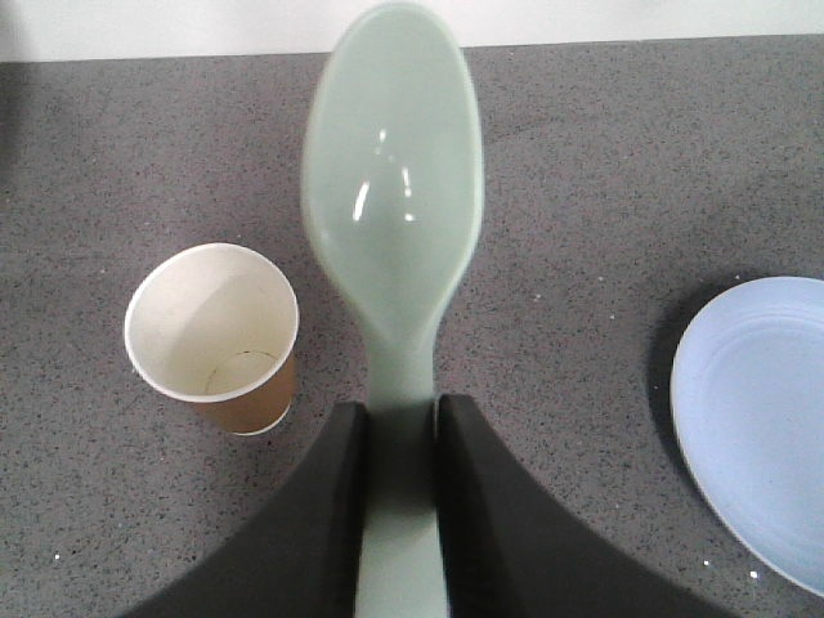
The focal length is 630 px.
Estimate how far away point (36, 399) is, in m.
0.436
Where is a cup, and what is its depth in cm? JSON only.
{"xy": [215, 335], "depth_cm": 41.9}
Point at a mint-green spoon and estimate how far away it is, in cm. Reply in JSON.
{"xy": [393, 207], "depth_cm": 12.1}
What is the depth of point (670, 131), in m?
0.581
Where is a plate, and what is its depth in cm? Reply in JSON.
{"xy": [760, 417], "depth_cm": 44.6}
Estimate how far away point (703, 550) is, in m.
0.413
